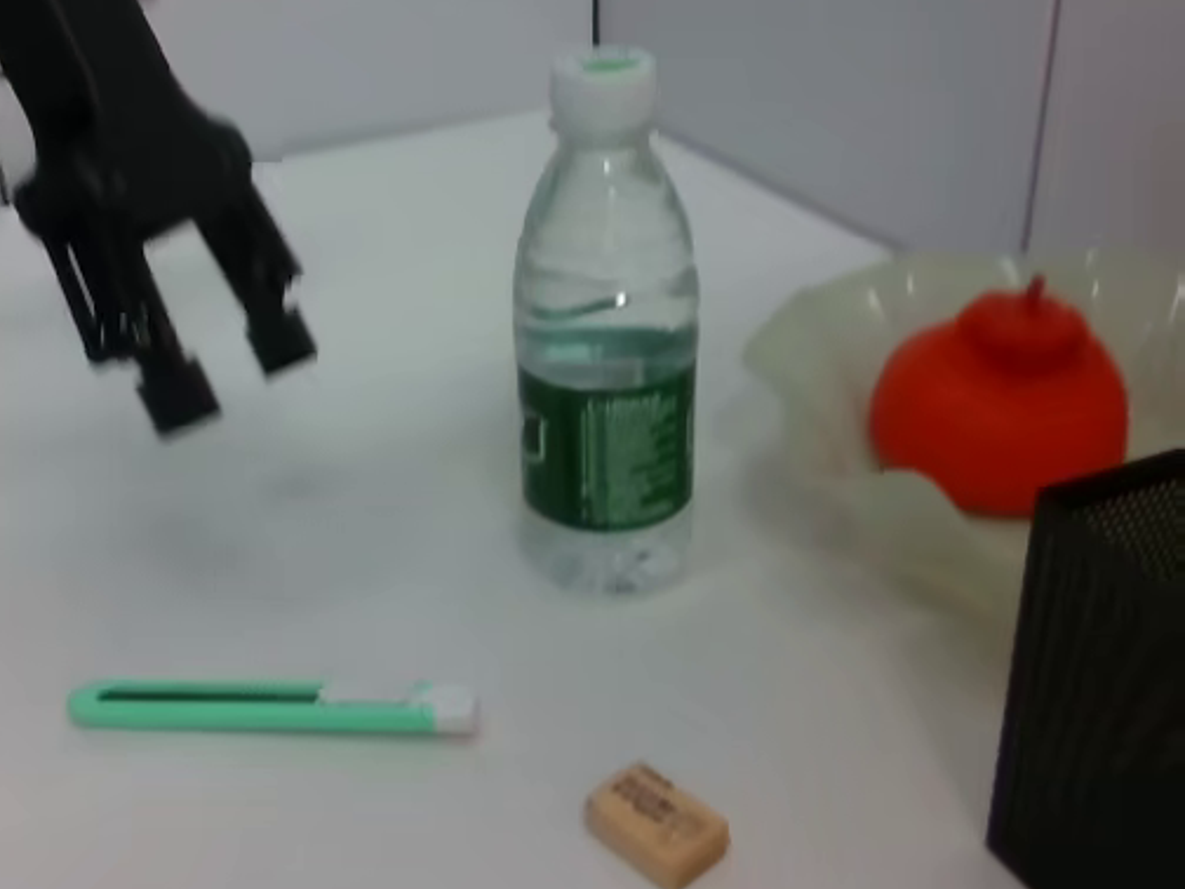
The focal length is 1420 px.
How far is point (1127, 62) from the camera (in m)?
0.573
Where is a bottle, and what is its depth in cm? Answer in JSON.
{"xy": [605, 375], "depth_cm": 44.4}
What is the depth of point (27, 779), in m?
0.421
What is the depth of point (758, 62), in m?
0.811
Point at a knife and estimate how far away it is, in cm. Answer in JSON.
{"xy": [269, 711], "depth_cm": 42.9}
